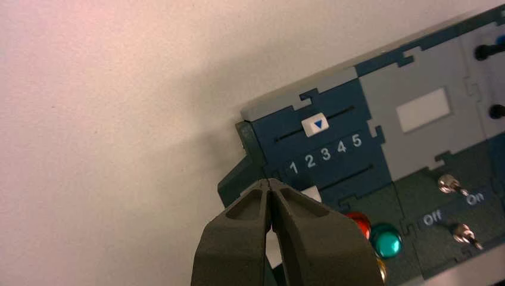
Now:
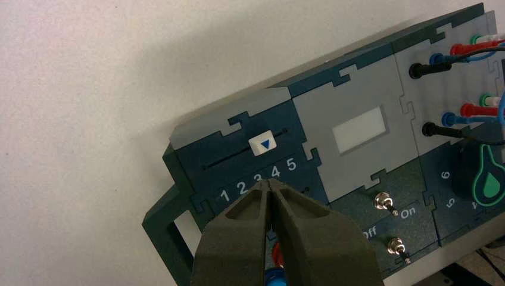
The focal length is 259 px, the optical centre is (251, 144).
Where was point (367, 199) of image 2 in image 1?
[432, 181]
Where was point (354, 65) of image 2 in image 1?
[418, 47]
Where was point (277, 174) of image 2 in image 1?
[343, 149]
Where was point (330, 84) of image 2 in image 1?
[395, 64]
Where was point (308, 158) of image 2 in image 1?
[373, 135]
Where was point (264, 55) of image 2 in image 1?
[321, 47]
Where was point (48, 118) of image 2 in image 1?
[129, 102]
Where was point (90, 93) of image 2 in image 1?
[165, 81]
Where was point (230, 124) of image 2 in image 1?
[301, 99]
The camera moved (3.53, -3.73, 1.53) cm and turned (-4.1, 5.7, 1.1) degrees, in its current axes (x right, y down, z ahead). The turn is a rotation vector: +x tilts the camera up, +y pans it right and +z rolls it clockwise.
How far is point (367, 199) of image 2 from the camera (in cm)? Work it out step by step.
In image 1: (432, 181)
Lens distortion: small
With the camera's turn undone = (432, 181) rotated by (4.1, -5.7, -1.1) degrees = (395, 158)
Disparity in y = 158 − 199 = -41 px
Pixels from centre = 158 − 144 = 14 px
Depth = (focal length × move down − pixels from centre × move ahead) ÷ disparity = (259 × (-3.73) − 14 × 1.53) ÷ (-41) = (-966.07 − 21.42) ÷ (-41) = -987.49 ÷ (-41) = 24.1 cm
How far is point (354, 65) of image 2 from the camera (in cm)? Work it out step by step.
In image 1: (418, 47)
Lens distortion: small
With the camera's turn undone = (418, 47) rotated by (4.1, -5.7, -1.1) degrees = (386, 29)
Disparity in y = 29 − 65 = -36 px
Pixels from centre = 29 − 144 = -115 px
Depth = (focal length × move down − pixels from centre × move ahead) ÷ disparity = (259 × (-3.73) − (-115) × 1.53) ÷ (-36) = (-966.07 − (-175.95)) ÷ (-36) = -790.12 ÷ (-36) = 21.9 cm
